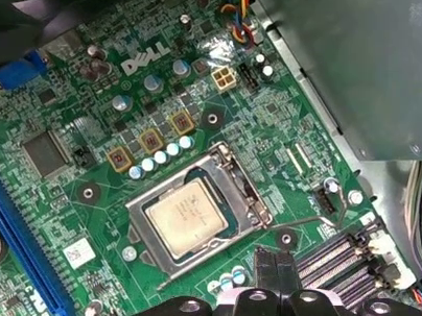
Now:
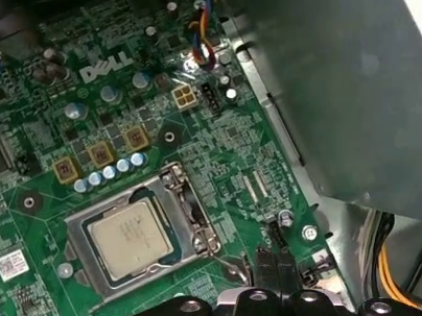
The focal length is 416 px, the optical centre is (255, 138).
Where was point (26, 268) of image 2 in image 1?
[93, 255]
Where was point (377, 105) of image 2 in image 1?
out of view
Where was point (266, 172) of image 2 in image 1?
[308, 143]
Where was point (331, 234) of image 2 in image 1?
[375, 197]
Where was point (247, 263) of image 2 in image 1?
[298, 231]
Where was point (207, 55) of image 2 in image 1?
[244, 35]
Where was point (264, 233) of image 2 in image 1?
[312, 201]
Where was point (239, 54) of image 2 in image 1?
[269, 33]
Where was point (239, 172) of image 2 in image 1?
[282, 146]
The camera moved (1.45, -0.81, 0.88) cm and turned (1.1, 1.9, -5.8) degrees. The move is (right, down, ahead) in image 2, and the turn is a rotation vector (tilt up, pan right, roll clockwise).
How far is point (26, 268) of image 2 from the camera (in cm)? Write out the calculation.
In image 1: (93, 255)
Lens distortion: small
Without the rotation = (93, 255) rotated by (-1.1, -1.9, 5.8) degrees = (64, 247)
Parallax in x = 64 − 26 = 38 px
Pixels from centre = 64 − 255 = -191 px
Depth = (focal length × move right − pixels from centre × move ahead) / parallax = (416 × 1.45 − (-191) × 0.88) / 38 = (603.2 − (-168.08)) / 38 = 771.28 / 38 = 20.3 cm
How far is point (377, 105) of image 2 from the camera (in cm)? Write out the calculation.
In image 1: out of view, so can't triangulate
Depth by eye ≈ 11.2 cm
